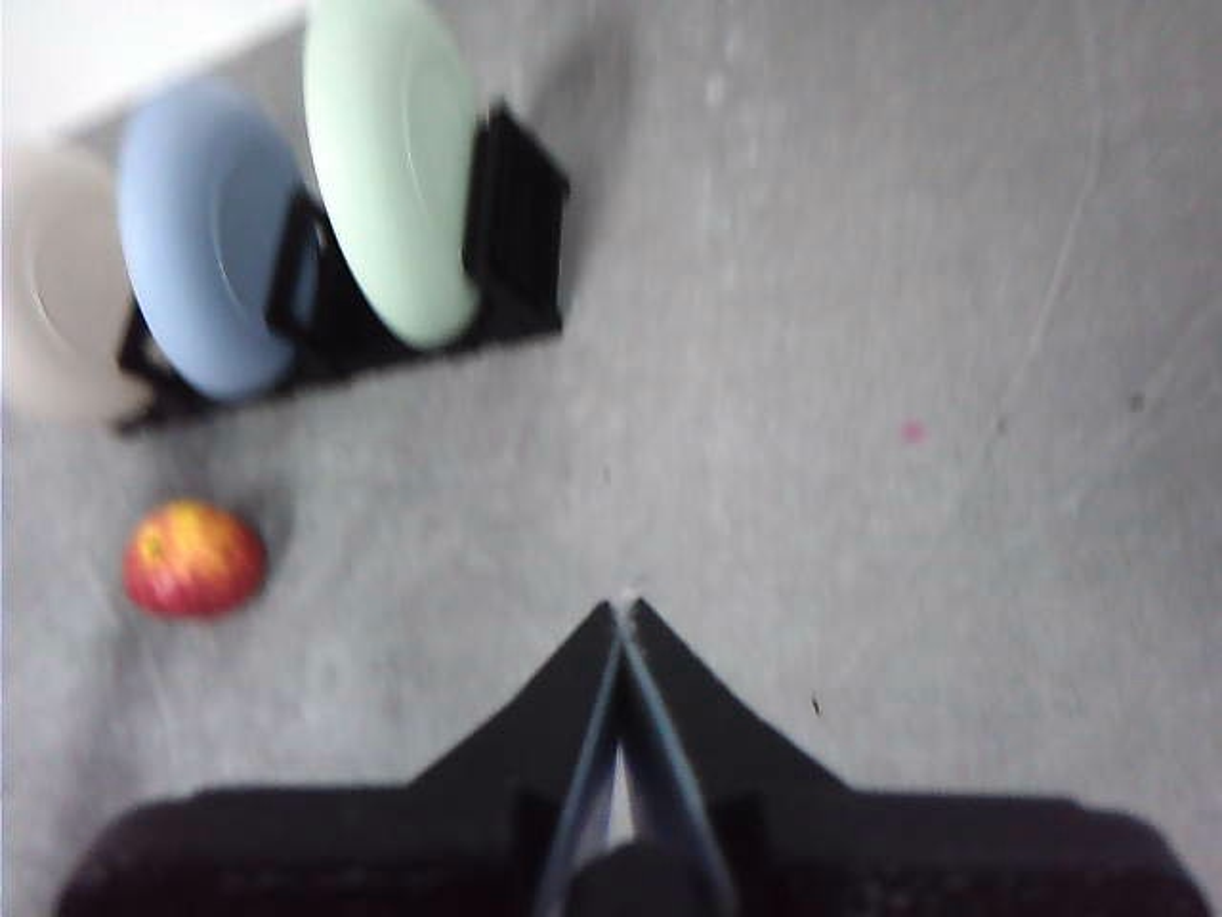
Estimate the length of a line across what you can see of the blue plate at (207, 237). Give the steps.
Real size ≈ 17.3 cm
Edge pixels: (200, 391), (214, 80)
Size in the image = √((214 − 200)² + (391 − 80)²) = 311 px
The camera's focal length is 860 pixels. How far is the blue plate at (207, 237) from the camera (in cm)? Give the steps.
Depth = focal length × real size ÷ size in the image = 860 × 17.3 ÷ 311 = 47.8 cm
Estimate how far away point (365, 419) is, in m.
0.568
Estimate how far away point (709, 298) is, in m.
0.472
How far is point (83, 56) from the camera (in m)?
0.836
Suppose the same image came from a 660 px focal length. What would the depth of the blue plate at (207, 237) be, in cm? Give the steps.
Depth = focal length × real size ÷ size in the image = 660 × 17.3 ÷ 311 = 36.7 cm
